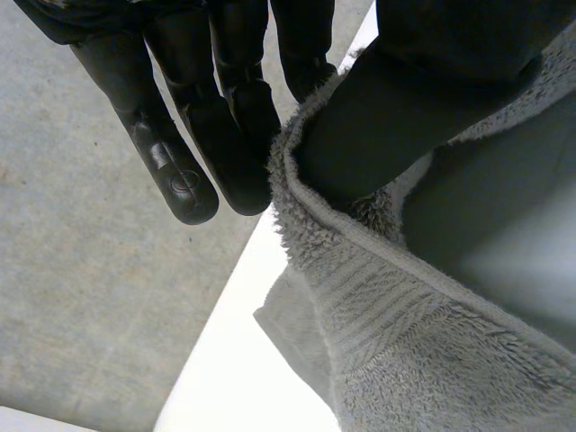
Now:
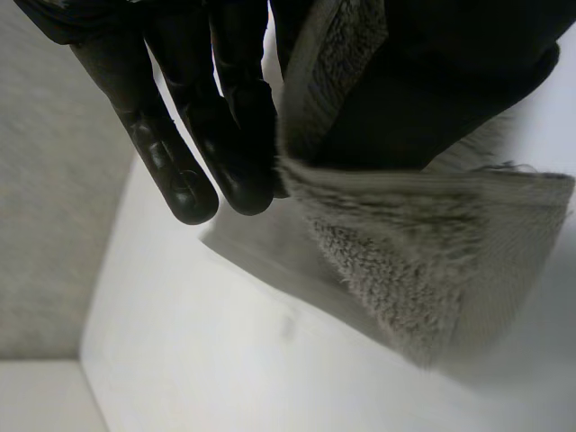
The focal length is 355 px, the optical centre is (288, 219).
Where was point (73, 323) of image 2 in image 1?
[153, 398]
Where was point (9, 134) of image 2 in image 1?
[146, 198]
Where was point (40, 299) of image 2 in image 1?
[130, 365]
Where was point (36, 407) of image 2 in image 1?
out of view
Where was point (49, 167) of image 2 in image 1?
[171, 233]
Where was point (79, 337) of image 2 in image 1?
[155, 415]
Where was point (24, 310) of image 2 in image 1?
[113, 374]
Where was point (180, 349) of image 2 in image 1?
out of view
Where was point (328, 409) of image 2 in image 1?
out of view
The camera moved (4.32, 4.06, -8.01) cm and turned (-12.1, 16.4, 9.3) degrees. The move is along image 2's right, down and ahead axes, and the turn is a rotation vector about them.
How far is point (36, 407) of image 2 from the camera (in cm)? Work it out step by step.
Same point in image 1: out of view, so can't triangulate
Depth by eye: about 52.2 cm
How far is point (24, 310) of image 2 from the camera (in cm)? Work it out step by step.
Same point in image 1: (113, 374)
Lens distortion: small
Without the rotation = (113, 374) rotated by (12.1, -16.4, -9.3) degrees = (12, 348)
Shift in y = 348 - 310 = 38 px
Pixels from centre = 348 - 219 = 129 px
Depth = (focal length * move down - pixels from centre * move ahead) / shift = (355 * 4.06 - 129 * (-8.01)) / 38 = (1441.3 - (-1033.29)) / 38 = 2474.59 / 38 = 65.1 cm
